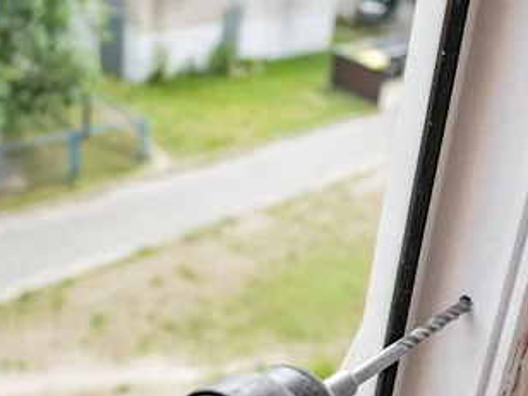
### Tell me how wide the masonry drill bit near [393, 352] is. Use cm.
~0.8 cm

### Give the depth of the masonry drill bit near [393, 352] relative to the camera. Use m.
~0.697 m

